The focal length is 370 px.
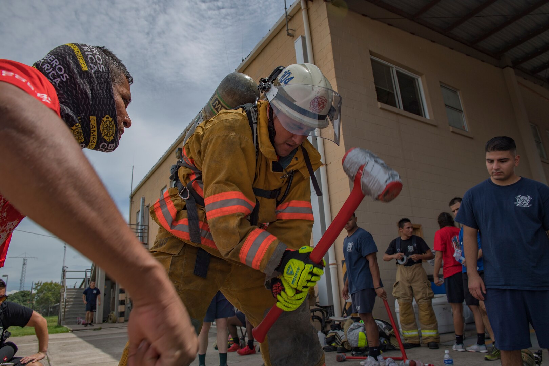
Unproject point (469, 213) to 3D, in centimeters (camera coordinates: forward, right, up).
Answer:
(314, 165, -26)

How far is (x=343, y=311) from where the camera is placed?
631 centimetres

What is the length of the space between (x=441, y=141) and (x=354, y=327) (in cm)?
533

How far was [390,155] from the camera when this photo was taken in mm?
7652

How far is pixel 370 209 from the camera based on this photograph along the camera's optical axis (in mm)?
6918

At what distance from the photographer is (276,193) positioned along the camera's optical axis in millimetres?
2324

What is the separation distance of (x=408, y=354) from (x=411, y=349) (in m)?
0.52

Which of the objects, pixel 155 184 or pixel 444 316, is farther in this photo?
pixel 155 184

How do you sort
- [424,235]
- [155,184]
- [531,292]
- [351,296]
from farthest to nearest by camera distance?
[155,184], [424,235], [351,296], [531,292]

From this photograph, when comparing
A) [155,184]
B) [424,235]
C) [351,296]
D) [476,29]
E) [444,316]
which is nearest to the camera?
[351,296]

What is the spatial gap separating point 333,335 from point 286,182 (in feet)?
13.5

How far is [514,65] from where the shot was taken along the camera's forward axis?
11742mm

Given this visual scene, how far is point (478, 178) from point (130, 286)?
32.9 ft

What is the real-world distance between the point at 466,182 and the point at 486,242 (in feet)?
21.4

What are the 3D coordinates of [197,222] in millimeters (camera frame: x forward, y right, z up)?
(2021, -417, -216)

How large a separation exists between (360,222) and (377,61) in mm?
3938

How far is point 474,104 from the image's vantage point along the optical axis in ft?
32.8

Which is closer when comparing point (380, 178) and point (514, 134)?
point (380, 178)

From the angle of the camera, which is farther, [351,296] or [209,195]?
[351,296]

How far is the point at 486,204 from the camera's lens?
3049 mm

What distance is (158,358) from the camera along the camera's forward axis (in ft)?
2.38

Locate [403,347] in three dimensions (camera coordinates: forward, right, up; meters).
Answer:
(4.39, 1.52, -1.95)

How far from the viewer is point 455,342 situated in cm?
557
